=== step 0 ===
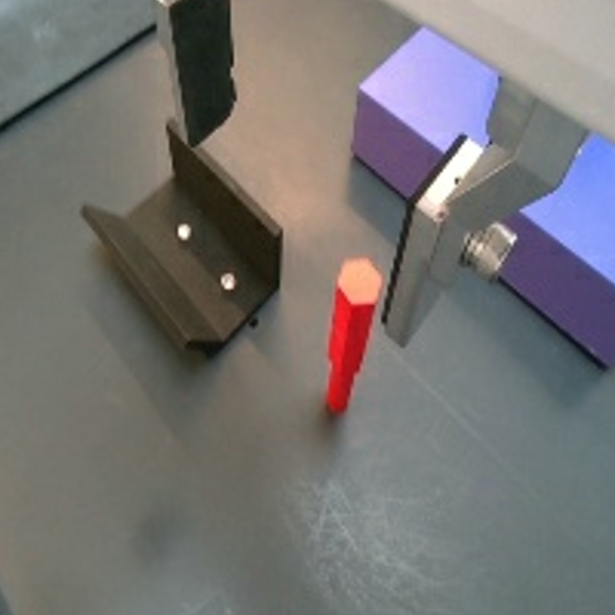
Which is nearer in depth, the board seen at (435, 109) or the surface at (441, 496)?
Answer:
the surface at (441, 496)
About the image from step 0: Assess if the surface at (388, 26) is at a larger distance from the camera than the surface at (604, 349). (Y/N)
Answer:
Y
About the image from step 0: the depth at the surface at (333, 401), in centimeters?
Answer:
30.8 centimetres
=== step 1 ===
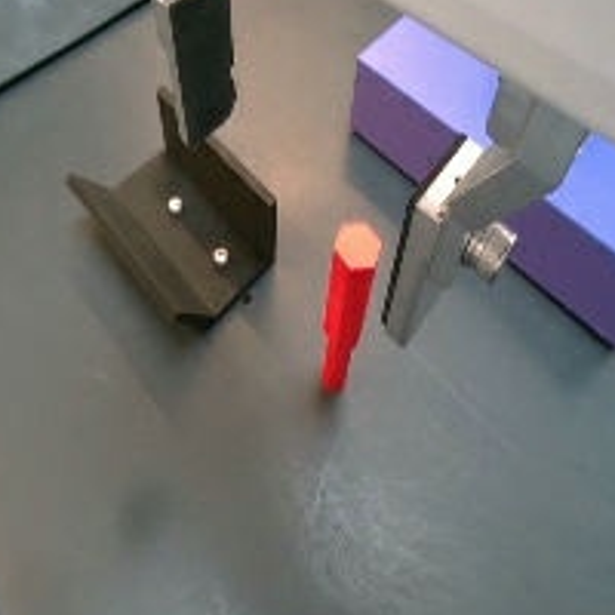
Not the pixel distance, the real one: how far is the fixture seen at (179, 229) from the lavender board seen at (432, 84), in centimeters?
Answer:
19.9 centimetres
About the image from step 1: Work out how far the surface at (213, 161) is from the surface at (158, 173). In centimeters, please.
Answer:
6.3 centimetres
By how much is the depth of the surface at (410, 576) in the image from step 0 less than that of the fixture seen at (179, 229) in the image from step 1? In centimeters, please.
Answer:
6.3 centimetres
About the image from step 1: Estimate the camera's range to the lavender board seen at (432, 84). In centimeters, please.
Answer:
35.3 centimetres
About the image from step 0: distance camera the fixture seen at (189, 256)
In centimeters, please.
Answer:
35.6 centimetres
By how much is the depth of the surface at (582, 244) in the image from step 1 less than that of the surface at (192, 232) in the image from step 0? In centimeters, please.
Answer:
5.8 centimetres
